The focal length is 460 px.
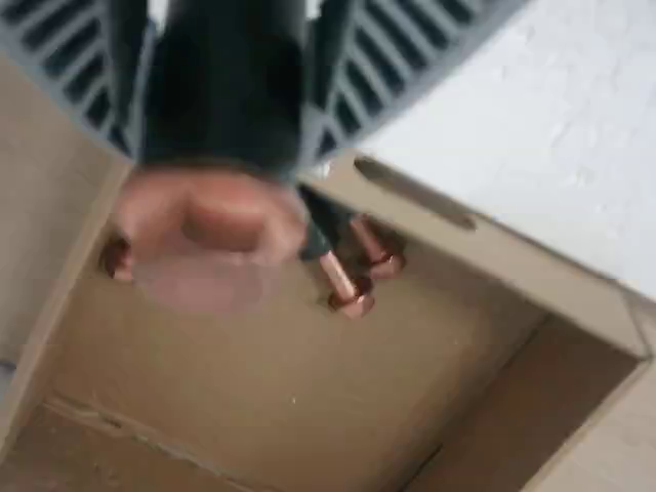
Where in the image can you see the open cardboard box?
[257,401]

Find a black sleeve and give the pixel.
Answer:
[220,92]

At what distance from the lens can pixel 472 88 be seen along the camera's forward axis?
0.229m

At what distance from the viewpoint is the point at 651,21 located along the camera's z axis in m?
0.214

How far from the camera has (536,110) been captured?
0.760 ft

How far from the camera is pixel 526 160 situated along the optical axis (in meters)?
0.240

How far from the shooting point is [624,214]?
24.5 cm

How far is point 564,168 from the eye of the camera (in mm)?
240

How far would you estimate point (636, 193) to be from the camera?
0.789 ft

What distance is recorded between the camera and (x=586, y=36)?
0.220 meters
